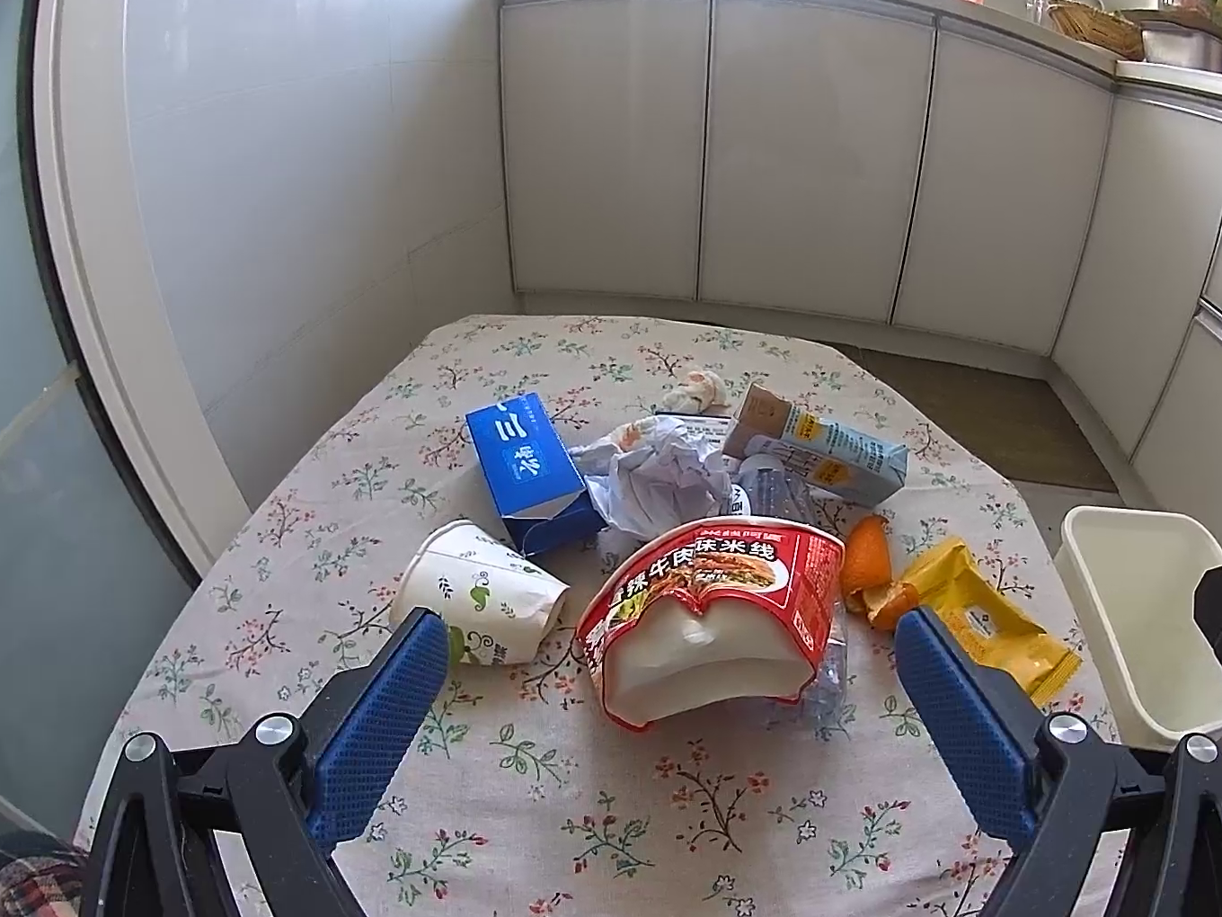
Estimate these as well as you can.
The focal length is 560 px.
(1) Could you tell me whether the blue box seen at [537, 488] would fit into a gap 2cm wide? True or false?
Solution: false
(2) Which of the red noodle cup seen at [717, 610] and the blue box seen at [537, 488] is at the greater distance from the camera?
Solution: Between the red noodle cup seen at [717, 610] and the blue box seen at [537, 488], the more distant from the lens is the blue box.
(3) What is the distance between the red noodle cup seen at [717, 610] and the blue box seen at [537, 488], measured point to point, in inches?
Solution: The straight-line distance between the red noodle cup seen at [717, 610] and the blue box seen at [537, 488] is 6.4in.
